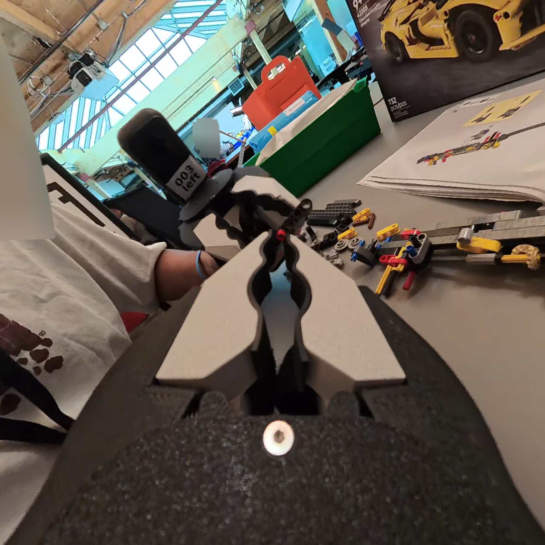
### Let me know the depth of the surface at (208, 387). Reply in plain English.
Roughly 2.6 in.

### Let me know the depth of the surface at (109, 308). Reply in plain English.
Roughly 13.8 in.

### Let me know the depth of the surface at (137, 217). Reply in plain English.
Roughly 50.1 in.

### Let me know the depth of the surface at (412, 130). Reply in plain English.
Roughly 16.1 in.

### Let me know the depth of the surface at (480, 403). Reply in plain English.
Roughly 4.9 in.

